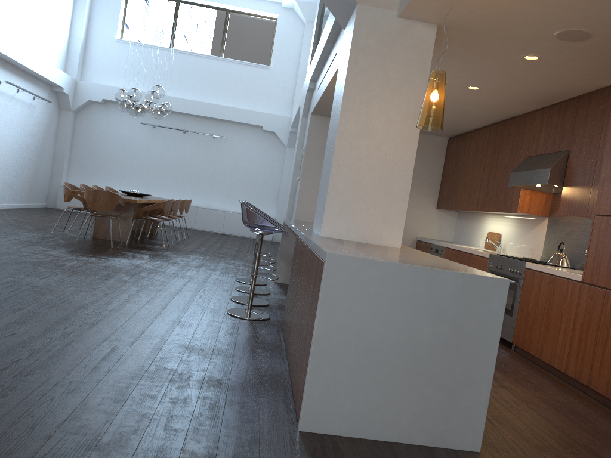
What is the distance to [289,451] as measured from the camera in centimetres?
228

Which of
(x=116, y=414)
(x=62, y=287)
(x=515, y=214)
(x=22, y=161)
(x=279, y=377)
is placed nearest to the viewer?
(x=116, y=414)

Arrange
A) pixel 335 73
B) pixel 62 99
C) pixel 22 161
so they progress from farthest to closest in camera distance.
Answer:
pixel 62 99
pixel 22 161
pixel 335 73

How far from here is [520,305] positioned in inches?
197

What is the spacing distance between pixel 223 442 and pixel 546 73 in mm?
3988

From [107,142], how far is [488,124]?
411 inches

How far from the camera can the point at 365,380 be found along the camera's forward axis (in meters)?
2.52

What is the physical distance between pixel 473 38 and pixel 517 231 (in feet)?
10.6

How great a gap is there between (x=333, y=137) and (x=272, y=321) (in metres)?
1.76

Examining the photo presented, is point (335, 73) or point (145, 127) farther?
point (145, 127)

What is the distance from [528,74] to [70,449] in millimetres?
4440

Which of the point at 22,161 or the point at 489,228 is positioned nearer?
the point at 489,228

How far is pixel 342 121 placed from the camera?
150 inches

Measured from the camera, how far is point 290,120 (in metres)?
14.1

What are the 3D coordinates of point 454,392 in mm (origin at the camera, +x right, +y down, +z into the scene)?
(720, 792, 2558)

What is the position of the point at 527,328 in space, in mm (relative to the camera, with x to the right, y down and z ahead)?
(2025, 908, 4835)

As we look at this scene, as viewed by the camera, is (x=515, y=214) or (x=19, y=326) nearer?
(x=19, y=326)

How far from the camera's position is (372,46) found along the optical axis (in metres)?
3.80

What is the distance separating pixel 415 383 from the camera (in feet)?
8.33

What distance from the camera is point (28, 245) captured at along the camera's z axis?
6.85 meters

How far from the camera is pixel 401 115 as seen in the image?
384cm

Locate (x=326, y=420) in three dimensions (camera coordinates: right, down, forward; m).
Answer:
(0.10, 0.91, 2.51)

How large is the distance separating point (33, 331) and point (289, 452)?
2019 mm
